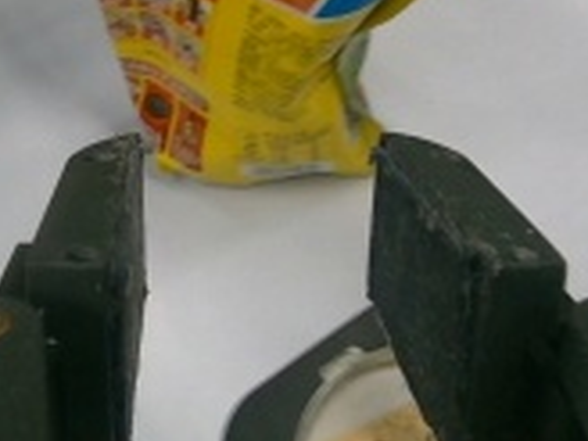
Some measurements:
the point at (424, 163) distance from lens - 10 cm
the point at (471, 356) distance from lens - 8 cm
the point at (159, 23) distance from lens - 27 cm
the point at (328, 324) distance from lens - 28 cm
the point at (16, 198) distance from lens - 32 cm
